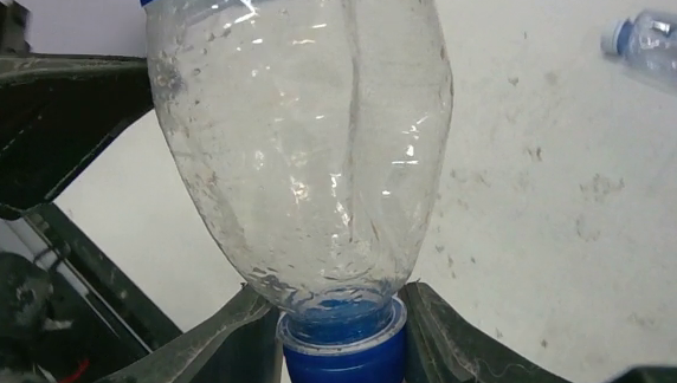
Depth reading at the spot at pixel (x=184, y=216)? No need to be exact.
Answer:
about 0.58m
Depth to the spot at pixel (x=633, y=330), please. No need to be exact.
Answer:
about 0.40m
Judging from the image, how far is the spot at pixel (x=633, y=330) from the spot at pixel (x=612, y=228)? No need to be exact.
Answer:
about 0.09m
